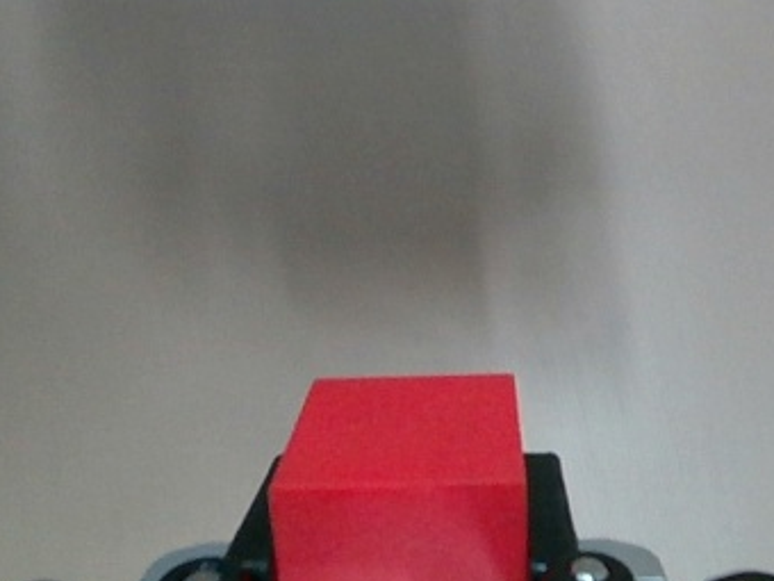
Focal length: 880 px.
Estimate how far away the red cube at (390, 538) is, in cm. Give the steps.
True size: about 3.5 cm
Opposite edges: (274, 542), (527, 534)
Size in pixels = sqrt((527 - 274)^2 + (542 - 534)^2) = 253 px
Distance = focal length * true size / size in pixels = 880 * 3.5 / 253 = 12.2 cm
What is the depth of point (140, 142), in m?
0.232
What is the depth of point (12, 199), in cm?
23.1
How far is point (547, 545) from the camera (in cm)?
12.6
